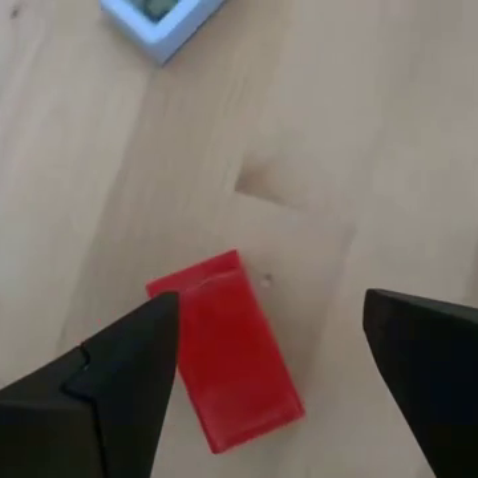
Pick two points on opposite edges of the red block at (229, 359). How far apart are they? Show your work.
Actual size ≈ 6.1 cm
Endpoints: (191, 266), (260, 436)
Size in the image = √((260 - 191)² + (436 - 266)²) = 183 px
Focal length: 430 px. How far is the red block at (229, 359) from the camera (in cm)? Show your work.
Depth = focal length · actual size / size in the image = 430 · 6.1 / 183 = 14.3 cm
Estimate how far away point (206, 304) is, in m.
0.146
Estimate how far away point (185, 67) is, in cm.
17.4
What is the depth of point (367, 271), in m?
0.162
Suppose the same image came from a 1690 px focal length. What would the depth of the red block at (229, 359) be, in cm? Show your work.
Depth = focal length · actual size / size in the image = 1690 · 6.1 / 183 = 56.3 cm
